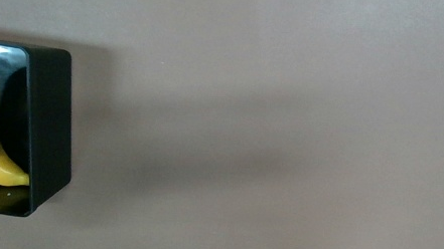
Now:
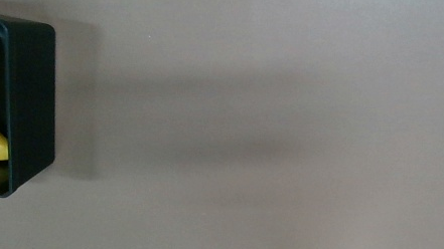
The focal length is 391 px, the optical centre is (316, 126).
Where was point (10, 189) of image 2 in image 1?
[31, 208]
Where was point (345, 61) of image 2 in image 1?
[349, 81]
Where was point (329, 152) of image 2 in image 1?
[335, 168]
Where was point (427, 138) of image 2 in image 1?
[429, 153]
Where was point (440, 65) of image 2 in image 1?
[439, 83]
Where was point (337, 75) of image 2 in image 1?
[341, 95]
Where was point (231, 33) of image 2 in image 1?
[239, 57]
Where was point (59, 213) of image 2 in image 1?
[74, 234]
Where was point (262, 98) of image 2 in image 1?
[270, 119]
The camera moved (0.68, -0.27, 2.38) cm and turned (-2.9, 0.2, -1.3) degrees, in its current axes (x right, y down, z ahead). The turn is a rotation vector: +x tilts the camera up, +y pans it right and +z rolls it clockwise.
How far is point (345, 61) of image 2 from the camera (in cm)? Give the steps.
Match in image 1: (349, 81)
Lens distortion: small
Corrected for the turn = (349, 81) rotated by (2.9, -0.2, 1.3) degrees = (349, 62)
Shift in x = 349 - 345 = 4 px, too small to triangulate
Estimated depth ≈ 56.6 cm
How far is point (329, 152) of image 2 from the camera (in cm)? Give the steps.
Match in image 1: (335, 168)
Lens distortion: small
Corrected for the turn = (335, 168) rotated by (2.9, -0.2, 1.3) degrees = (333, 148)
Shift in x = 333 - 329 = 4 px, too small to triangulate
Estimated depth ≈ 60.5 cm
